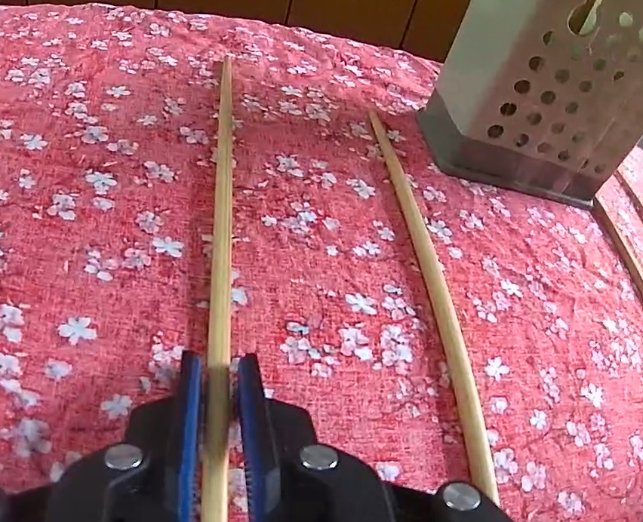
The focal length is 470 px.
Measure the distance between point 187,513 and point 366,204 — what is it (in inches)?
5.91

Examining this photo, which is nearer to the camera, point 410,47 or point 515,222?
point 515,222

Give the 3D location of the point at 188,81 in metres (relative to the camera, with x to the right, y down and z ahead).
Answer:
(-0.065, -0.092, 0.217)

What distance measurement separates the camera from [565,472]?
0.470 feet

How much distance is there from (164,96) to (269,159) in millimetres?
64

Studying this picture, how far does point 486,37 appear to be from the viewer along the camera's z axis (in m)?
0.194

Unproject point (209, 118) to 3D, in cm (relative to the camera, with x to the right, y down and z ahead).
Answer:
(-5.0, -6.6, 20.2)

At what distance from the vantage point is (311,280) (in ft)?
0.526

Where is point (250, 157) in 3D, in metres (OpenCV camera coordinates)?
(-0.030, -0.044, 0.193)

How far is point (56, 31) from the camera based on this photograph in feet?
0.726

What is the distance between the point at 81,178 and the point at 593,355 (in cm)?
23.2

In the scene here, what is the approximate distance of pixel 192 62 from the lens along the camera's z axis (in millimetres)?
231

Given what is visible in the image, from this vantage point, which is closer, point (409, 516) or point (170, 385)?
point (409, 516)

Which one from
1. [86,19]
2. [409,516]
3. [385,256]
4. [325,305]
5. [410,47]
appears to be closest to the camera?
[409,516]

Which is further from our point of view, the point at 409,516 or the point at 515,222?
the point at 515,222

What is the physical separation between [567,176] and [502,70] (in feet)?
0.300

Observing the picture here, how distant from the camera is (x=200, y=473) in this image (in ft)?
0.354

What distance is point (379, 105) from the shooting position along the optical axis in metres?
0.256

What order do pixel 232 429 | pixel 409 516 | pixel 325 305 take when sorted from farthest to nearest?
1. pixel 325 305
2. pixel 232 429
3. pixel 409 516

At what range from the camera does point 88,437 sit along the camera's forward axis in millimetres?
103

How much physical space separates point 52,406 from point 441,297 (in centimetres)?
13.5

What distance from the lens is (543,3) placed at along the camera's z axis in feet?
0.521

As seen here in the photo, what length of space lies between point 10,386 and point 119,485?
0.063 m
